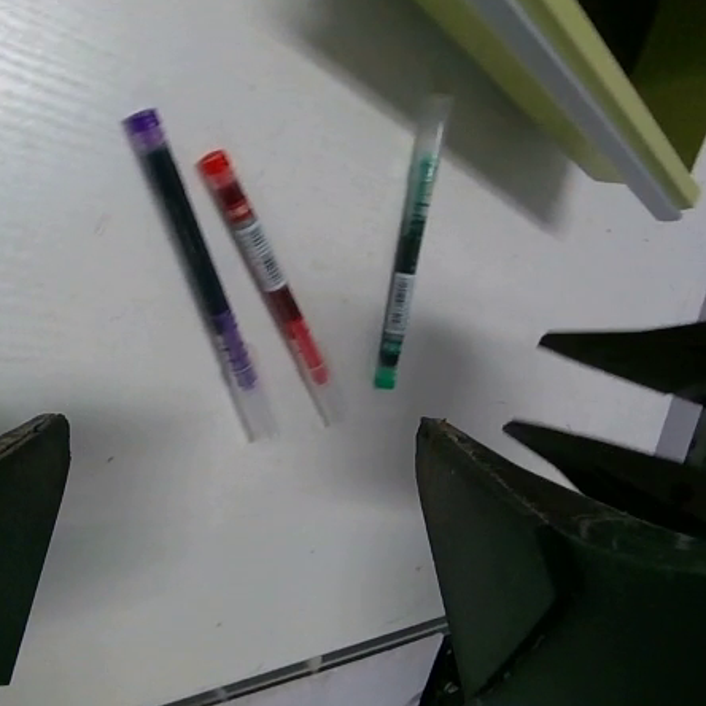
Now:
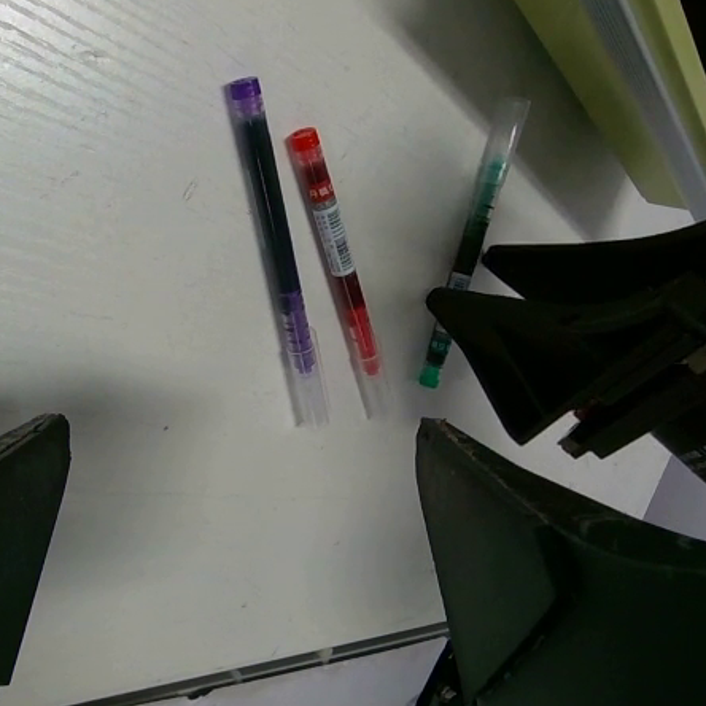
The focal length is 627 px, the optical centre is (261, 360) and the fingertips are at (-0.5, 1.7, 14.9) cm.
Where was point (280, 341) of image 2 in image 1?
[218, 361]
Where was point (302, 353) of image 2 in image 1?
[243, 371]
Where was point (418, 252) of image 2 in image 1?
[354, 257]
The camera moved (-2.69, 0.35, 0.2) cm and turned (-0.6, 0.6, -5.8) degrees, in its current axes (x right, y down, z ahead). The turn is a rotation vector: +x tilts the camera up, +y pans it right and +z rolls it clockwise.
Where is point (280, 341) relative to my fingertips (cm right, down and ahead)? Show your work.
Same point in image 1: (218, 361)
Lens distortion: small
Without the rotation = (218, 361) rotated by (0.6, -0.6, 5.8) degrees = (212, 350)
Parallax in x = 212 - 280 = -68 px
Pixels from centre = 212 - 261 = -49 px
Depth = (focal length * move right - pixels from centre * move ahead) / parallax = (627 * (-2.69) - (-49) * 0.2) / (-68) = (-1686.63 - (-9.8)) / (-68) = -1676.83 / (-68) = 24.7 cm
Right of the camera = (x - centre x) * depth / focal length = (280 - 261) * 24.7 / 627 = 0.7 cm
Down from the camera = (y - centre y) * depth / focal length = (341 - 360) * 24.7 / 627 = -0.7 cm
Offset = (right, down, depth) - fingertips = (0.7, -0.7, 24.7) - (-0.5, 1.7, 14.9) = (1.2, -2.4, 9.8) cm
Is that point where the fingertips would close? no
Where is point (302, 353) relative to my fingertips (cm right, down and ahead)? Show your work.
Same point in image 1: (243, 371)
Lens distortion: small
Without the rotation = (243, 371) rotated by (0.6, -0.6, 5.8) degrees = (236, 362)
Parallax in x = 236 - 302 = -66 px
Pixels from centre = 236 - 261 = -25 px
Depth = (focal length * move right - pixels from centre * move ahead) / parallax = (627 * (-2.69) - (-25) * 0.2) / (-66) = (-1686.63 - (-5)) / (-66) = -1681.63 / (-66) = 25.5 cm
Right of the camera = (x - centre x) * depth / focal length = (302 - 261) * 25.5 / 627 = 1.7 cm
Down from the camera = (y - centre y) * depth / focal length = (353 - 360) * 25.5 / 627 = -0.3 cm
Offset = (right, down, depth) - fingertips = (1.7, -0.3, 25.5) - (-0.5, 1.7, 14.9) = (2.2, -2.0, 10.6) cm
Is that point where the fingertips would close? no
